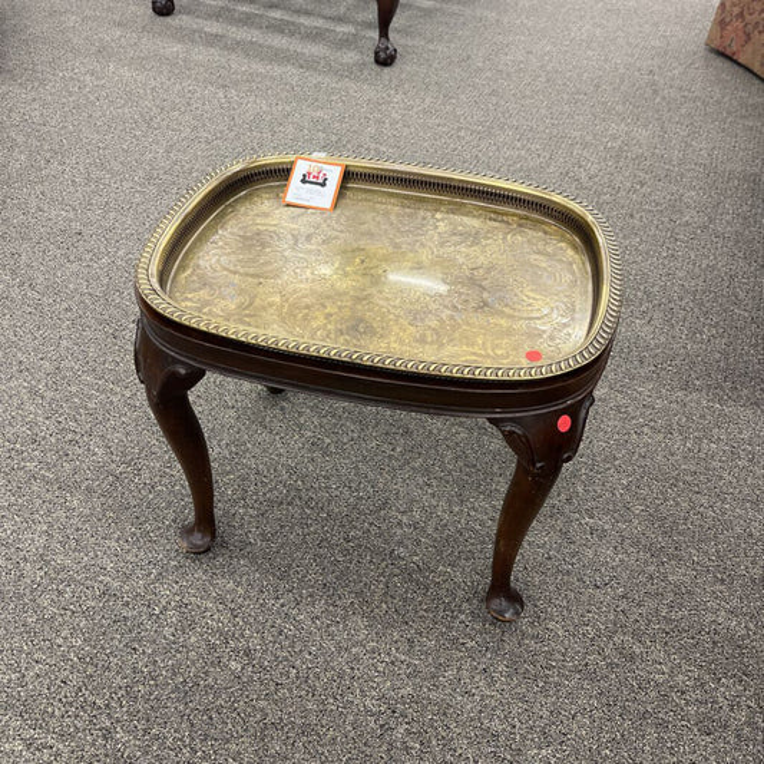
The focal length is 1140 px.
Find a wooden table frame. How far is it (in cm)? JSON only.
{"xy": [410, 392], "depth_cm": 131.0}
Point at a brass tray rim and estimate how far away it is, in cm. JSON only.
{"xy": [380, 359], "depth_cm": 128.9}
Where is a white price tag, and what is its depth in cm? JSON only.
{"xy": [314, 184], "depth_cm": 158.8}
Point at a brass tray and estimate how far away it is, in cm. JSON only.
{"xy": [390, 268], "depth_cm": 148.1}
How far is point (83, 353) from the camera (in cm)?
188.4
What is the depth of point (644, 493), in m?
1.71
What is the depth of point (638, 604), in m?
1.56
